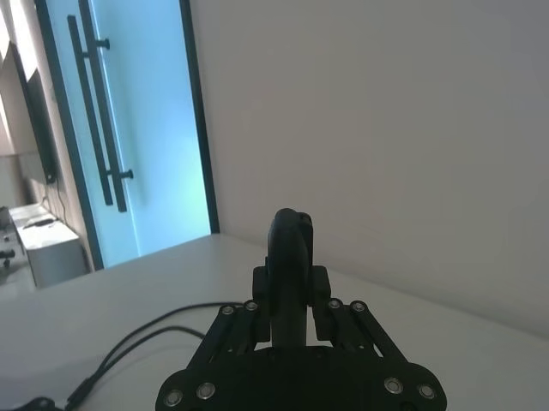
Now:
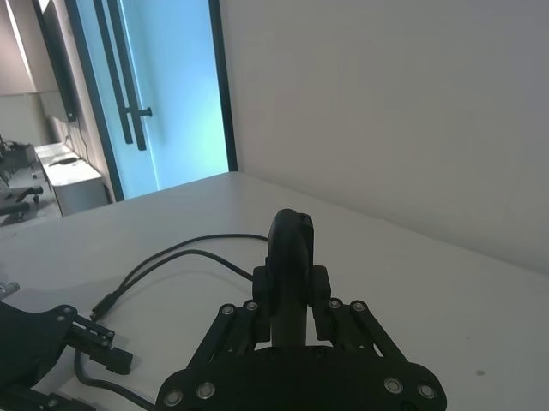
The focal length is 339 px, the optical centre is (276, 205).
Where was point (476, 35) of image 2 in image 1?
[434, 111]
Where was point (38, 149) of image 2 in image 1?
[12, 211]
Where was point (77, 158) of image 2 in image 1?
[54, 219]
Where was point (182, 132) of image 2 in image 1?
[163, 194]
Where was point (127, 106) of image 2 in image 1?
[108, 169]
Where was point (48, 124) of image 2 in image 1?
[25, 186]
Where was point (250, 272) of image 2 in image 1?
hidden
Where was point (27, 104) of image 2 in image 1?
[5, 166]
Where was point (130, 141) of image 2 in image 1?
[110, 203]
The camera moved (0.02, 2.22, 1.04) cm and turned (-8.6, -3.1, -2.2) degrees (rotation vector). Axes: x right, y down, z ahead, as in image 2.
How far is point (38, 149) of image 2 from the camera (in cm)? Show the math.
Same point in image 1: (12, 211)
Lens distortion: small
Corrected for the turn = (12, 211) rotated by (8.6, 3.1, 2.2) degrees = (39, 151)
Disparity in y = 151 − 149 = 2 px, too small to triangulate
Estimated depth ≈ 274.6 cm
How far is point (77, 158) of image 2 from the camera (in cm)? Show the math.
Same point in image 1: (54, 219)
Lens distortion: small
Corrected for the turn = (54, 219) rotated by (8.6, 3.1, 2.2) degrees = (79, 160)
Disparity in x = 79 − 77 = 2 px, too small to triangulate
Estimated depth ≈ 237.9 cm
